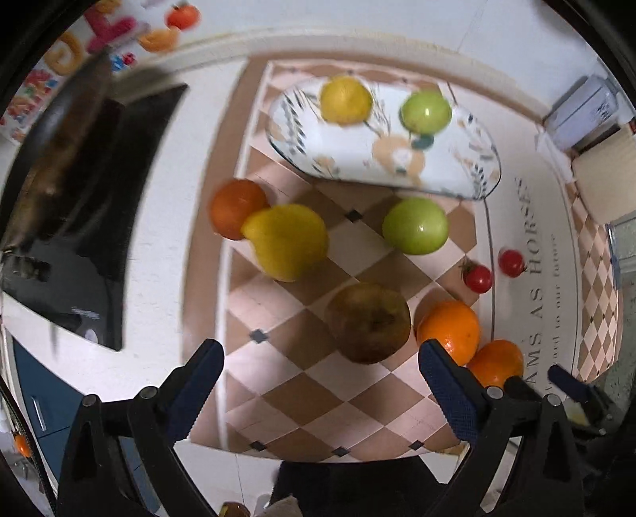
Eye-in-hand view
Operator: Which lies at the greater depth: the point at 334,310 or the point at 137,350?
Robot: the point at 137,350
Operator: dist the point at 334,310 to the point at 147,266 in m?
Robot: 0.209 m
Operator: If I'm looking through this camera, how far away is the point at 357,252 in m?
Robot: 0.227 m
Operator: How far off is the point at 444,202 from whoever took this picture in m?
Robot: 0.237 m
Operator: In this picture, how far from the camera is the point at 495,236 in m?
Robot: 0.233 m
